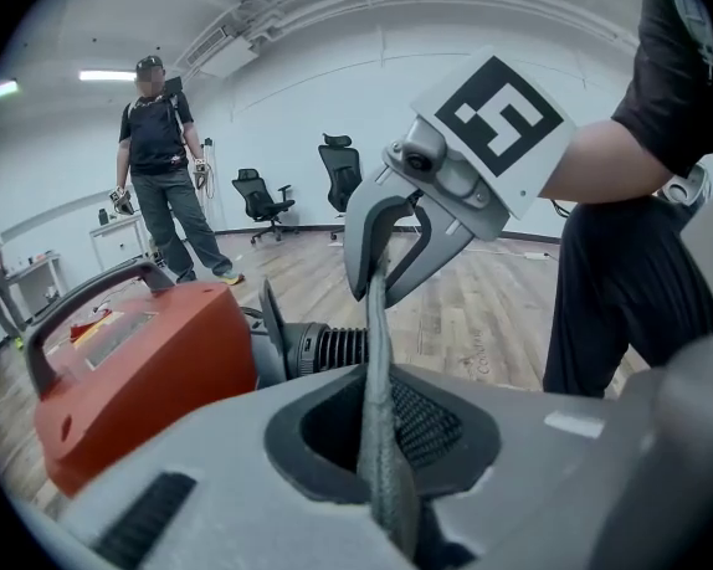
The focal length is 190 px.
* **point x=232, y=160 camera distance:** 2848 mm
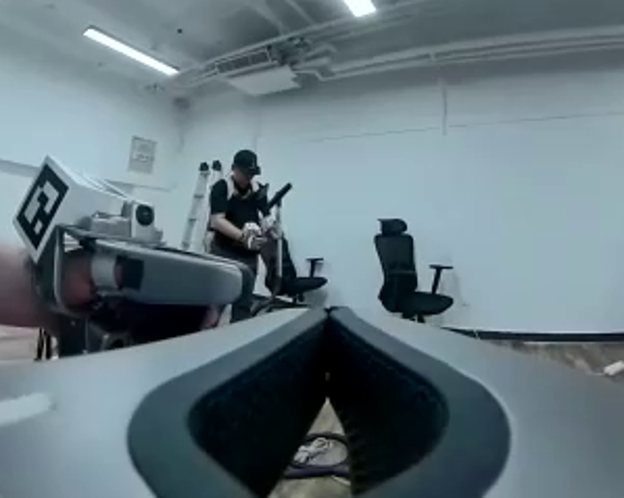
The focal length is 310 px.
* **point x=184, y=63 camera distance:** 4192 mm
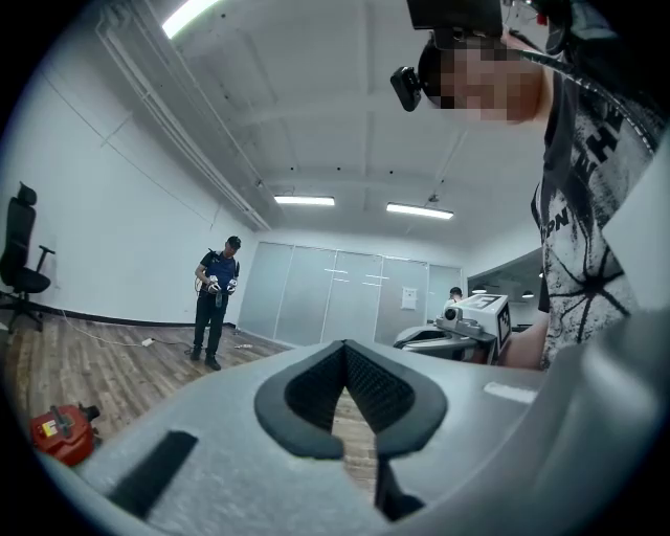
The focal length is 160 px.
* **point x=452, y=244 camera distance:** 3532 mm
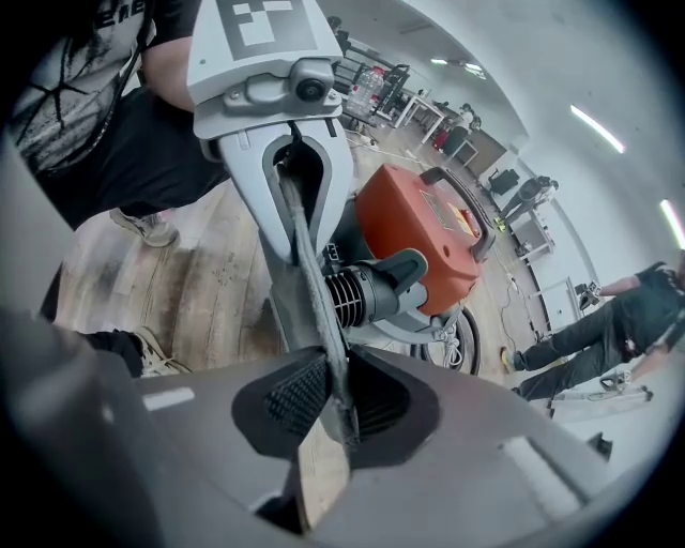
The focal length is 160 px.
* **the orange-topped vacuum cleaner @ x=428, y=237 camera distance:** 143 mm
